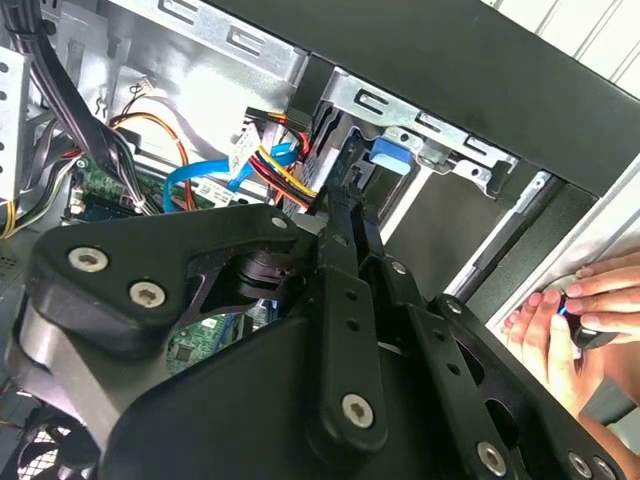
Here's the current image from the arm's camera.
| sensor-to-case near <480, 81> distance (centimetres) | 14 |
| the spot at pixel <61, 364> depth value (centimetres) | 7 |
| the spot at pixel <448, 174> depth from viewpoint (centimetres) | 26 |
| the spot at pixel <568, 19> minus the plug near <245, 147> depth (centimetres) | 11 |
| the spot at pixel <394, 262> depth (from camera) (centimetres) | 13 |
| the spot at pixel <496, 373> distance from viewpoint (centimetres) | 10 |
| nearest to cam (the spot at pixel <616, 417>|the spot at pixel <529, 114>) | spot at pixel <529, 114> |
